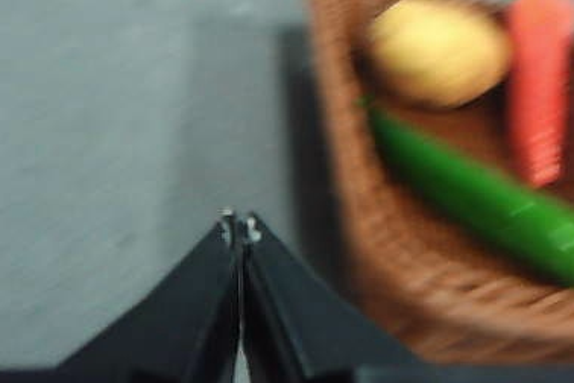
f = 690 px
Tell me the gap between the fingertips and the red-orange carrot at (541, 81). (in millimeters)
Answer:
about 334 mm
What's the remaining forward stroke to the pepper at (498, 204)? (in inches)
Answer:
about 6.5 in
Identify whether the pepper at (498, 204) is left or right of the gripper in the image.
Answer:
right
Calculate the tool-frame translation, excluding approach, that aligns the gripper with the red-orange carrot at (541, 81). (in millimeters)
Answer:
right: 179 mm and down: 64 mm
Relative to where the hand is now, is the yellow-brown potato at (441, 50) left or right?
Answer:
right
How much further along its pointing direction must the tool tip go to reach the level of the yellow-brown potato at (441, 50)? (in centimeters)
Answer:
about 26.5 cm
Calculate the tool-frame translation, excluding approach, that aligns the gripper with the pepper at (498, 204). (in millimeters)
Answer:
right: 118 mm and down: 86 mm
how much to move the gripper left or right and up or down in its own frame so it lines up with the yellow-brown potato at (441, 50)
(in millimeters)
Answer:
right: 115 mm and down: 42 mm
